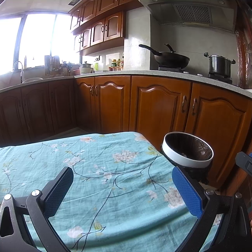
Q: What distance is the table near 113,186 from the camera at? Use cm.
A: 25.5 cm.
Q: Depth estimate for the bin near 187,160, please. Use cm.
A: 31.4 cm.
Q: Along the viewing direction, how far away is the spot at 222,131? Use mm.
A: 610 mm.
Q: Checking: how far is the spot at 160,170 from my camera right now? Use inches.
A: 12.0 in.
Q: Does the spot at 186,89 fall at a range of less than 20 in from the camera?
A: No.
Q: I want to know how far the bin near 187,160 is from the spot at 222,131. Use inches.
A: 20.9 in.
